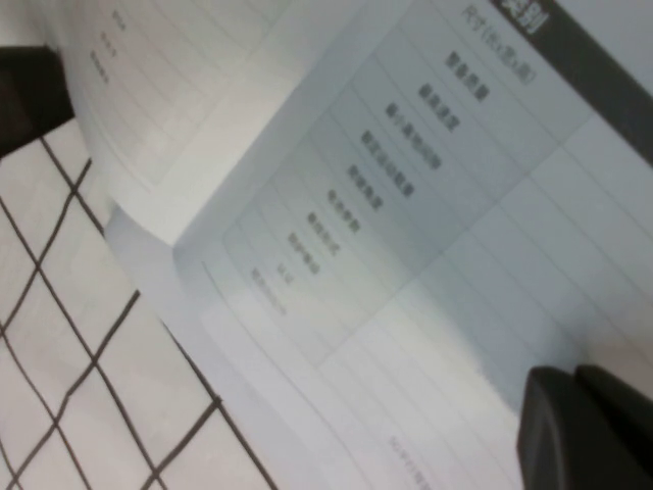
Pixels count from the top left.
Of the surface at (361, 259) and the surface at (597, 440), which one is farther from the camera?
surface at (361, 259)
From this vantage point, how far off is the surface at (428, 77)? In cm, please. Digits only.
12.7
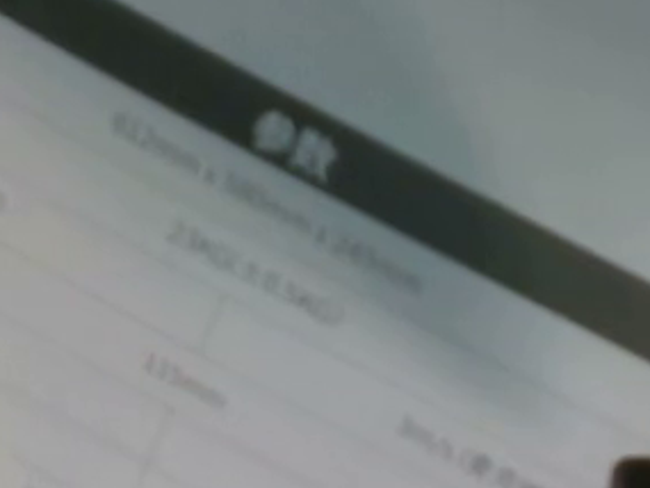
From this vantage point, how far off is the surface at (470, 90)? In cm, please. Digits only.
13.3
